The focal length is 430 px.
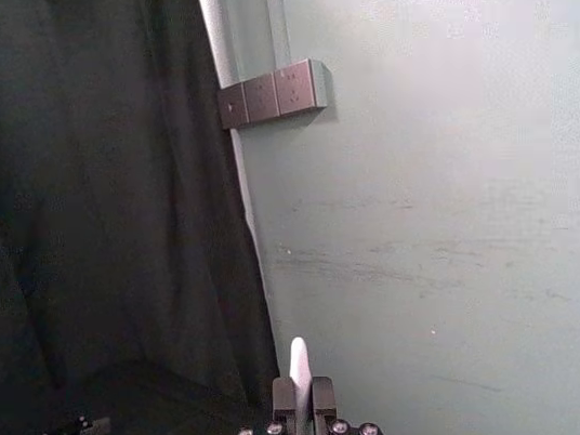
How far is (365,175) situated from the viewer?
79.6cm

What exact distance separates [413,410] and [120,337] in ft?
2.095

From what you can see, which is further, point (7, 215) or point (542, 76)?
point (7, 215)

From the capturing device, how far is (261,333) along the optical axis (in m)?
1.009

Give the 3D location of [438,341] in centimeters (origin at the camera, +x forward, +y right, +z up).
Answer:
(77.7, 27.0, -22.6)

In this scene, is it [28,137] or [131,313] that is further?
[131,313]

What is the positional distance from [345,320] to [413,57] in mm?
523

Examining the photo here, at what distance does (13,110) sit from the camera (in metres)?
0.752

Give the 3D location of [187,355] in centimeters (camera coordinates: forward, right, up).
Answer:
(99.1, -24.3, -32.8)

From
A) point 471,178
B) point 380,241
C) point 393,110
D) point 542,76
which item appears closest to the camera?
point 542,76

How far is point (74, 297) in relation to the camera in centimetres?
85.3

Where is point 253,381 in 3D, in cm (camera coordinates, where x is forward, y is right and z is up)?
(103.0, -8.9, -40.3)

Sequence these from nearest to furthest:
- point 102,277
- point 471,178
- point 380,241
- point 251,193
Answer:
point 471,178
point 380,241
point 102,277
point 251,193

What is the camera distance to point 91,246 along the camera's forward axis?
2.834 ft

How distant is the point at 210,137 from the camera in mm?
946

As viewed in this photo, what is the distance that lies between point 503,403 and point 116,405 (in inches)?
26.81

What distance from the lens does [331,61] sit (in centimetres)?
78.7

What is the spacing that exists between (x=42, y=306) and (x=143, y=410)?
0.298 m

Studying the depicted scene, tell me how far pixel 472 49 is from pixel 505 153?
6.34 inches

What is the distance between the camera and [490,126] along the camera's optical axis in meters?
0.649

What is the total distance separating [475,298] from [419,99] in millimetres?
343

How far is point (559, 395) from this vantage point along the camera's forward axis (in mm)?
669

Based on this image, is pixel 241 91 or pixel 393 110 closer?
pixel 393 110
